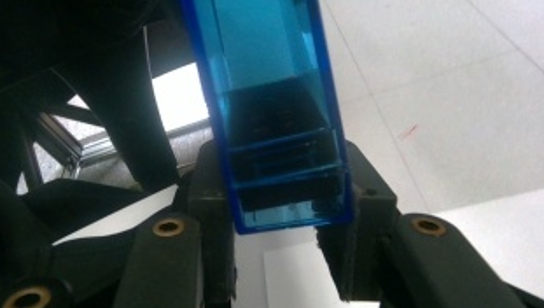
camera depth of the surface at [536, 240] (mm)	175
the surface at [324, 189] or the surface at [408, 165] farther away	surface at [408, 165]
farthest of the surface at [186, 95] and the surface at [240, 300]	surface at [186, 95]
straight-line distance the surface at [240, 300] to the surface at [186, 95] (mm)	1290
